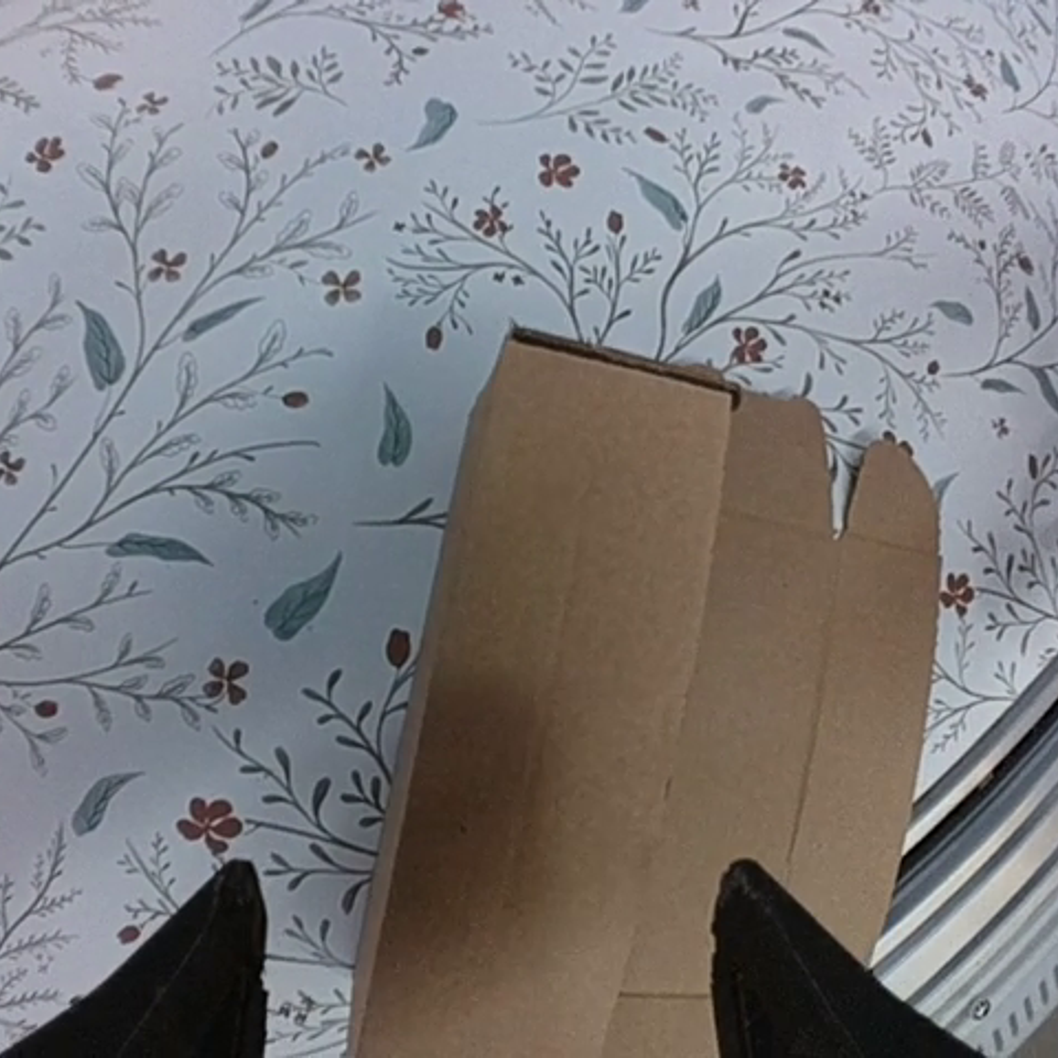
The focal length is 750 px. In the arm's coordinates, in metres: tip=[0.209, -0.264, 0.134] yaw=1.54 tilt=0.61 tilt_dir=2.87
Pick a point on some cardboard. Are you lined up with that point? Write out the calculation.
Cardboard: pixel (675, 682)
Going straight down, the gripper lands at: (456, 834)
Offset right in the image: about 0.042 m
Offset up in the image: about 0.028 m
Image right, in the arm's axes = (cos(yaw), sin(yaw)) = (cos(1.54), sin(1.54)) = (0.031, 1.000)
Image up, in the arm's axes = (-sin(yaw), cos(yaw)) = (-1.000, 0.031)
Move = offset right * image right + offset up * image up = 0.042 * (0.031, 1.000) + 0.028 * (-1.000, 0.031) = (-0.027, 0.043) m
Goal = tip + move = (0.209, -0.264) + (-0.027, 0.043) = (0.182, -0.221) m
Distance to move = sqrt((-0.027)^2 + 0.043^2) = 0.051 m
Lined up (within 0.02 m)? 0.051 >= 0.02, so no
